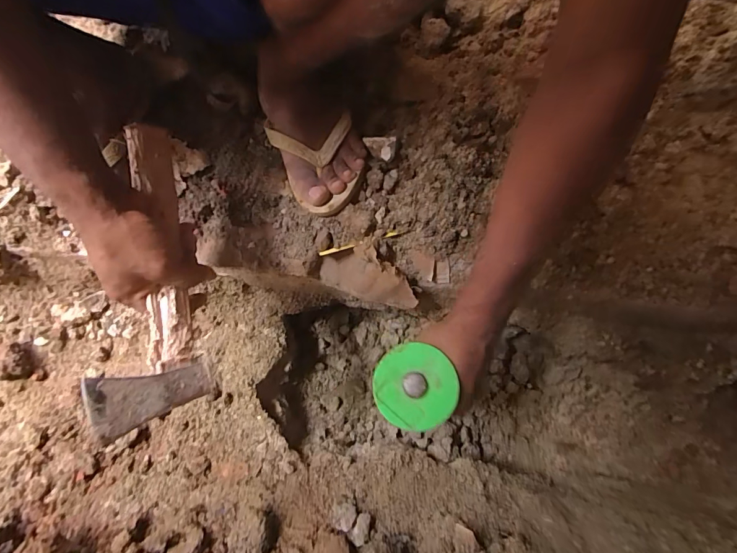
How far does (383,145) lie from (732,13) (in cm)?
43.0

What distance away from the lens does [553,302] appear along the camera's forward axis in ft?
1.746

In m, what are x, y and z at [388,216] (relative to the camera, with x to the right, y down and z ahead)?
(0.024, -0.073, 0.477)

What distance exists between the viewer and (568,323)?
57.7 cm

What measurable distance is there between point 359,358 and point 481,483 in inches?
10.17

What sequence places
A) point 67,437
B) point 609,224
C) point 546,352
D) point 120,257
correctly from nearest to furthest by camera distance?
1. point 120,257
2. point 609,224
3. point 67,437
4. point 546,352

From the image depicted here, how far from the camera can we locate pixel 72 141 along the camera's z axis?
29.7 cm

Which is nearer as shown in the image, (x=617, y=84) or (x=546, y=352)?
(x=617, y=84)

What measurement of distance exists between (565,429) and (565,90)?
591mm

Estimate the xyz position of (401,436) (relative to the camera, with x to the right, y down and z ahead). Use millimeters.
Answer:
(50, 243, 596)

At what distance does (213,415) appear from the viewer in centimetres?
55.3

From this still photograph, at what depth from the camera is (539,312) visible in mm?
565

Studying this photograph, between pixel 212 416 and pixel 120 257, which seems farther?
pixel 212 416

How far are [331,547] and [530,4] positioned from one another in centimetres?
67.7

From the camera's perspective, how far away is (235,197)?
493 millimetres

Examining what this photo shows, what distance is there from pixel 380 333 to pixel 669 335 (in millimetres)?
448

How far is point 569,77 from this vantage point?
27.8 cm

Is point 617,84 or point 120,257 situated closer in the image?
point 617,84

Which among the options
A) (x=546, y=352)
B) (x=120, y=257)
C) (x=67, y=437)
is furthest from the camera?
(x=546, y=352)

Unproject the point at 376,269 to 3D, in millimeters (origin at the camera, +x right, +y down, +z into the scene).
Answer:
(10, -8, 485)

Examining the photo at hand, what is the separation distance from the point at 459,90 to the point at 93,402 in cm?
50.3

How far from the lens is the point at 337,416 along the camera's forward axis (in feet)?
2.098

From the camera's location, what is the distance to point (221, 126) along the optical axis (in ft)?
1.759
